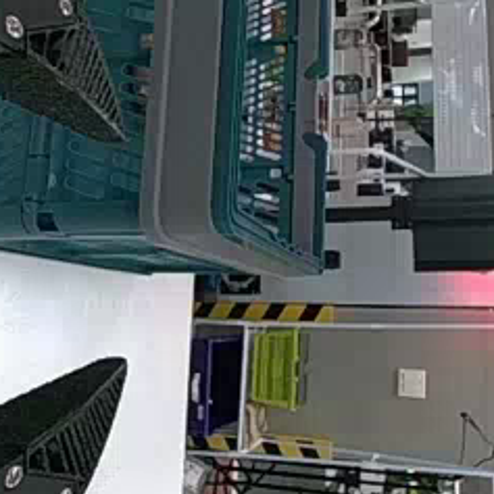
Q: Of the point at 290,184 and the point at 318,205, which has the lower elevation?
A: point at 290,184
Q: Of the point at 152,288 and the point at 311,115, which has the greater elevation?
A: point at 311,115
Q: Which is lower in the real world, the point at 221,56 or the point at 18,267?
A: point at 18,267
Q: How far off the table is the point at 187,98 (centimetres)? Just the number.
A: 21.3
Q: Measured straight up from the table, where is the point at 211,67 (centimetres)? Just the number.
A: 22.8
